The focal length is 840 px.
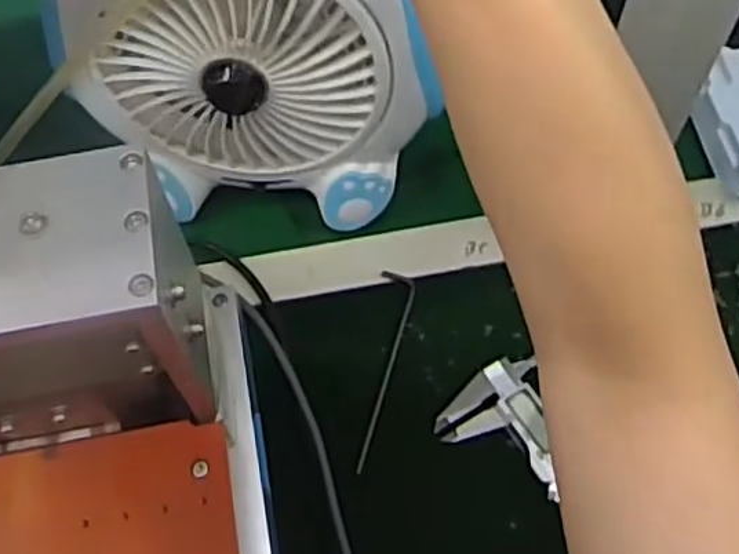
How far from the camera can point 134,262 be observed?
0.336 metres

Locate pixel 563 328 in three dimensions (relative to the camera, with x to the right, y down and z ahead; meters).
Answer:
(0.071, 0.019, 0.312)

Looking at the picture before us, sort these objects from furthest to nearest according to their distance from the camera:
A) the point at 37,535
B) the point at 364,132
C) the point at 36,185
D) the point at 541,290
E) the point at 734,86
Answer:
1. the point at 734,86
2. the point at 364,132
3. the point at 37,535
4. the point at 36,185
5. the point at 541,290

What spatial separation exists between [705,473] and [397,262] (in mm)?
363

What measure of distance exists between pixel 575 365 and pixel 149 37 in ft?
1.061

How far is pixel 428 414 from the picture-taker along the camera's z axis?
0.558 metres

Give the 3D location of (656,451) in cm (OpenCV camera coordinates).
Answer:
(9.8, 5.9, 28.9)

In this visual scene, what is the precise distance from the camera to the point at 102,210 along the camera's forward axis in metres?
0.345

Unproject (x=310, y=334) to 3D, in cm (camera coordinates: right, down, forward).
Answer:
(-4.3, 4.2, 61.1)

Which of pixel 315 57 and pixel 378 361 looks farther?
pixel 378 361

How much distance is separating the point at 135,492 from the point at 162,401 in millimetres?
48

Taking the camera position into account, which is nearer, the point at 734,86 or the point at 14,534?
the point at 14,534

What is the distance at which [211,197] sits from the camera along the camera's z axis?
0.618 metres

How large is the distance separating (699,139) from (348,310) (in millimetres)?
298

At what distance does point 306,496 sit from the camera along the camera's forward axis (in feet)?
1.732

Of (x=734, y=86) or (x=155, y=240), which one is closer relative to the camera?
(x=155, y=240)

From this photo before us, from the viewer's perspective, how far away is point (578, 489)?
312 millimetres

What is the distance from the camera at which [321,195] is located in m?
0.602

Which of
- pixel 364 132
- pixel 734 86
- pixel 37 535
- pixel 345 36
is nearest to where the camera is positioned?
pixel 37 535

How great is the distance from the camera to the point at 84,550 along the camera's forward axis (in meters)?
0.414

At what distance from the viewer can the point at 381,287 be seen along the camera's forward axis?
60.8 cm

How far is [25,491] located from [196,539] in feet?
0.304

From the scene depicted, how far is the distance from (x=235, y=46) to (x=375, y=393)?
24.3 cm
